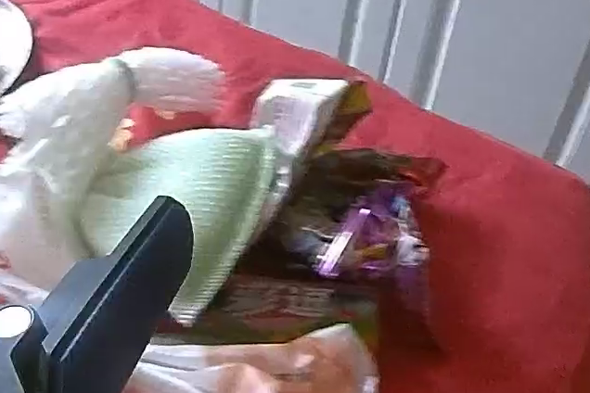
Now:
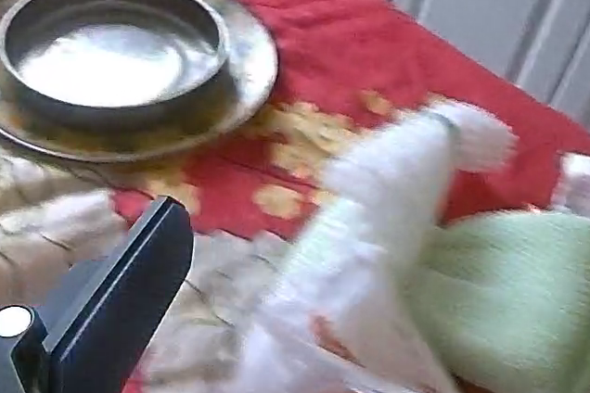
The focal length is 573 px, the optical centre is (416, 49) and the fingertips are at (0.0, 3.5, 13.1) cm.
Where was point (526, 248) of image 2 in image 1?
[173, 162]
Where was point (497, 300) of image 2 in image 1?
[134, 210]
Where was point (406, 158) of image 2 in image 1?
[58, 94]
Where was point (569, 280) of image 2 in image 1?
[205, 186]
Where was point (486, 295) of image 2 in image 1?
[126, 206]
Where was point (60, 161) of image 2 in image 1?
out of view
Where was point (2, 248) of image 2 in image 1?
out of view
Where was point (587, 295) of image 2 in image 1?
[222, 199]
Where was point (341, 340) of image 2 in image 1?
out of view
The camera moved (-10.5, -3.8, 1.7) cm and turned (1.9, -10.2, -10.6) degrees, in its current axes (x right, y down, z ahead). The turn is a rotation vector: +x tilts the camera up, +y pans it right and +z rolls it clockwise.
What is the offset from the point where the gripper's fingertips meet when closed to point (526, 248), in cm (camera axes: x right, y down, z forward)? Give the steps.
Same point in image 1: (173, 162)
Lens distortion: too large to triangulate
Depth ≈ 20.2 cm
Right of the camera ≈ 4.1 cm
Down from the camera ≈ 7.5 cm
From the fingertips = (right, down, depth) − fingertips = (4.1, 7.5, 20.2) − (0.0, 3.5, 13.1) = (4.1, 4.0, 7.1) cm
If I closed now, would that point be between the fingertips? no
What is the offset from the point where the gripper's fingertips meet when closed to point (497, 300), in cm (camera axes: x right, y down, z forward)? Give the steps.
Same point in image 1: (134, 210)
Lens distortion: too large to triangulate
Depth ≈ 18.2 cm
Right of the camera ≈ 2.8 cm
Down from the camera ≈ 8.7 cm
From the fingertips = (right, down, depth) − fingertips = (2.8, 8.7, 18.2) − (0.0, 3.5, 13.1) = (2.8, 5.2, 5.1) cm
If I closed now, would that point be between the fingertips? no
